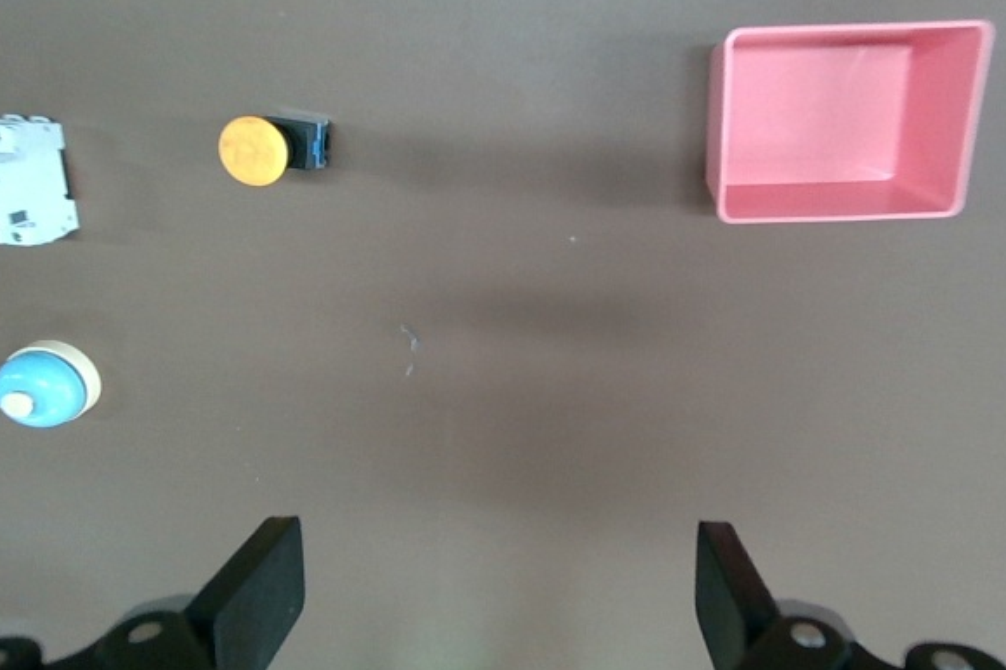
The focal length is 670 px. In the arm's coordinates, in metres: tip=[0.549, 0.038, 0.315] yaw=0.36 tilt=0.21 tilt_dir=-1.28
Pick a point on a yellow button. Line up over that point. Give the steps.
Yellow button: at (271, 150)
Spot straight below the gripper: (536, 231)
Gap right in the picture ≈ -0.148 m
Gap up in the picture ≈ 0.067 m
Picture right, in the arm's axes = (cos(yaw), sin(yaw)) = (cos(0.36), sin(0.36)) = (0.936, 0.352)
Picture up, in the arm's axes = (-sin(yaw), cos(yaw)) = (-0.352, 0.936)
Move = gap right × picture right + gap up × picture up = -0.148 × (0.936, 0.352) + 0.067 × (-0.352, 0.936) = (-0.162, 0.011) m
Target = tip + move = (0.549, 0.038) + (-0.162, 0.011) = (0.387, 0.049) m
Distance to move = √((-0.162)² + 0.011²) = 0.162 m
Already lined up (within 0.02 m)? 0.162 ≥ 0.02, so no
